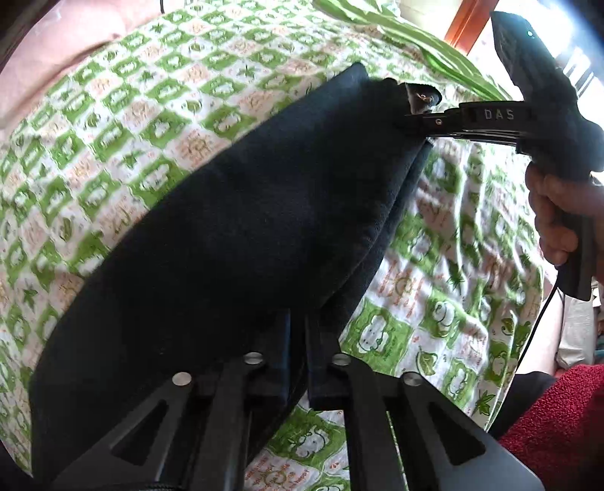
- camera depth of the green-and-white patterned bedsheet seen at x=132, y=113: 16.1 centimetres
